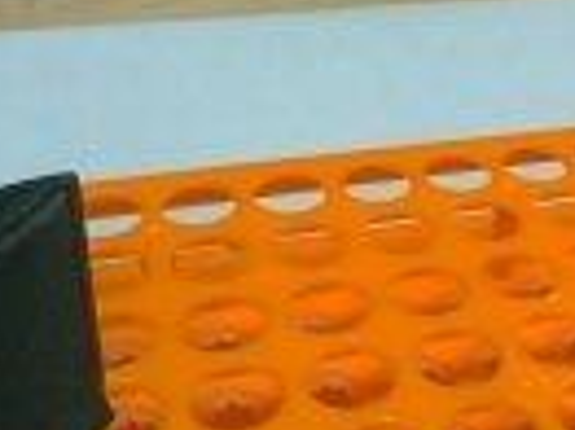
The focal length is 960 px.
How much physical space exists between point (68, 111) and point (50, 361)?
1.013ft

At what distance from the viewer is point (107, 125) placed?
37.5 cm

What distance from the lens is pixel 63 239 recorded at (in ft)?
0.286

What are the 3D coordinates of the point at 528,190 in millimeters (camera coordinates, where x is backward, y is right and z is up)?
(-248, 64, 6)

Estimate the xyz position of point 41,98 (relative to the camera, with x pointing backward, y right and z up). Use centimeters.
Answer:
(-39.3, -9.2, 4.6)

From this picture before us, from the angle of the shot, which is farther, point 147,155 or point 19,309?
point 147,155

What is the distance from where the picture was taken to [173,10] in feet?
1.657

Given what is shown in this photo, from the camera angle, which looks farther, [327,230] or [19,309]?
[327,230]

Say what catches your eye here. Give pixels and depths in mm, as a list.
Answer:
- orange rack [489, 353]: 202 mm

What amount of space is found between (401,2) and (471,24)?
7.7 cm

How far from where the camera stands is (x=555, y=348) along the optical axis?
0.685 ft

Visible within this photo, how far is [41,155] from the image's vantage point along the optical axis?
35.9 cm

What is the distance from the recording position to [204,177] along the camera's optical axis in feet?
0.847

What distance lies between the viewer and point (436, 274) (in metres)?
0.223

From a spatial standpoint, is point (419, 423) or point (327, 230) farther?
point (327, 230)

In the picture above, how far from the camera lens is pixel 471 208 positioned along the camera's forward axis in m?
0.244

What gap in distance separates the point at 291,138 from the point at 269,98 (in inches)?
1.26
